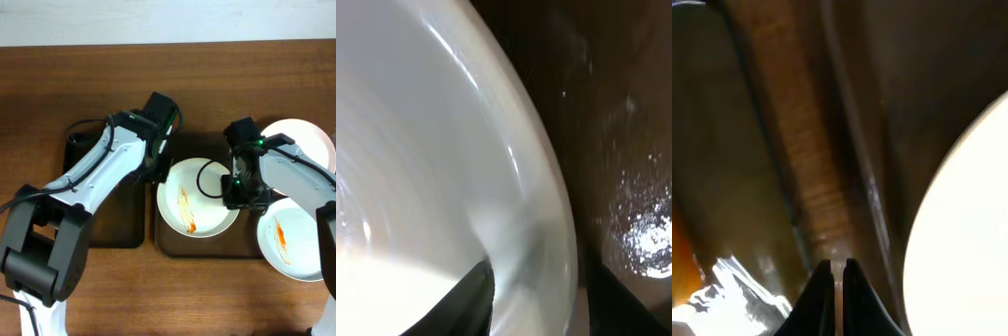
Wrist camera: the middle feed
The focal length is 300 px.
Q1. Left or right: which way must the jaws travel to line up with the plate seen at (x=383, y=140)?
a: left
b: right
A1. a

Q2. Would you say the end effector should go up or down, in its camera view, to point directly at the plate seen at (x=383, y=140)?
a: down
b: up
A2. b

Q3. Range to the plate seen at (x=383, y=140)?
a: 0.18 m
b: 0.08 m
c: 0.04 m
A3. b

